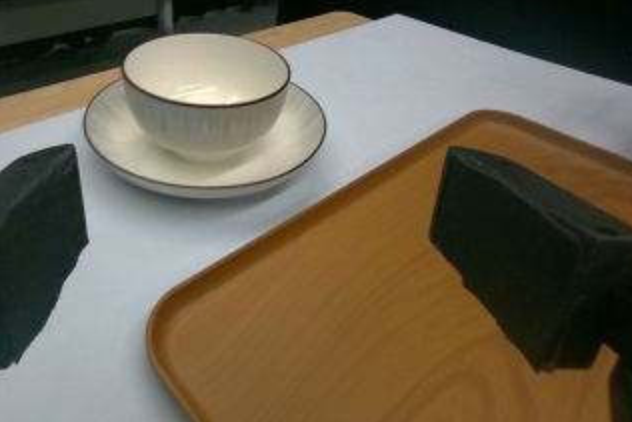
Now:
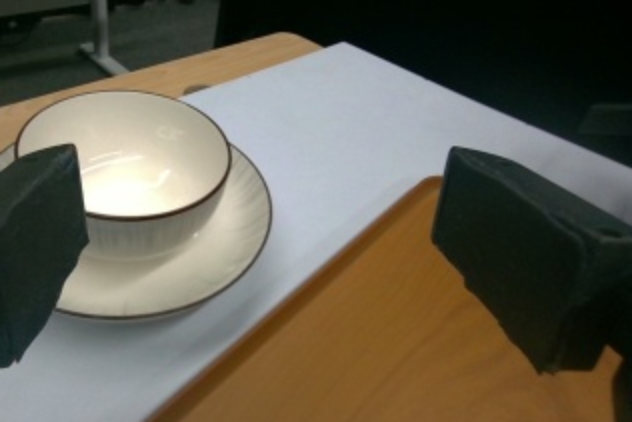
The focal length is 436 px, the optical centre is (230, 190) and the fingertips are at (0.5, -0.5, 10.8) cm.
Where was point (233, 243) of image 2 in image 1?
[292, 153]
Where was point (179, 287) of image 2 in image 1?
[249, 174]
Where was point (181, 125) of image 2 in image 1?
[249, 58]
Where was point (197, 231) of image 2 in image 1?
[262, 130]
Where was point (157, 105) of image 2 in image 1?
[230, 44]
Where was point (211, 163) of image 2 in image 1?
[274, 83]
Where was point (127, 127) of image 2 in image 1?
[205, 64]
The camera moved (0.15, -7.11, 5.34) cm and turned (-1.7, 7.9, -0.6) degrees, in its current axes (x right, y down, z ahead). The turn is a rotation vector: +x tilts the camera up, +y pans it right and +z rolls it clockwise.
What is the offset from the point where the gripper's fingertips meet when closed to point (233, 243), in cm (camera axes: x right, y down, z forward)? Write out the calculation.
Match in image 1: (292, 153)
Lens distortion: small
Corrected for the turn = (292, 153) rotated by (1.7, -7.9, 0.6) degrees = (232, 141)
Disparity in y = 141 - 243 = -102 px
Pixels from centre = 141 - 190 = -49 px
Depth = (focal length · move down - pixels from centre · move ahead) / disparity = (436 · (-7.11) - (-49) · 5.34) / (-102) = (-3099.96 - (-261.66)) / (-102) = -2838.3 / (-102) = 27.8 cm
Right of the camera = (x - centre x) · depth / focal length = (233 - 230) · 27.8 / 436 = 0.2 cm
Down from the camera = (y - centre y) · depth / focal length = (243 - 190) · 27.8 / 436 = 3.4 cm
Offset = (right, down, depth) - fingertips = (0.2, 3.4, 27.8) - (0.5, -0.5, 10.8) = (-0.3, 3.9, 17.0) cm
Would closing now pinch that exact spot? no
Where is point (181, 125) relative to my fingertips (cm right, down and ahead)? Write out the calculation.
Match in image 1: (249, 58)
Lens distortion: small
Corrected for the turn = (249, 58) rotated by (1.7, -7.9, 0.6) degrees = (190, 43)
Disparity in y = 43 - 125 = -82 px
Pixels from centre = 43 - 190 = -147 px
Depth = (focal length · move down - pixels from centre · move ahead) / disparity = (436 · (-7.11) - (-147) · 5.34) / (-82) = (-3099.96 - (-784.98)) / (-82) = -2314.98 / (-82) = 28.2 cm
Right of the camera = (x - centre x) · depth / focal length = (181 - 230) · 28.2 / 436 = -3.2 cm
Down from the camera = (y - centre y) · depth / focal length = (125 - 190) · 28.2 / 436 = -4.2 cm
Offset = (right, down, depth) - fingertips = (-3.2, -4.2, 28.2) - (0.5, -0.5, 10.8) = (-3.7, -3.7, 17.4) cm
Would closing now pinch that exact spot? no
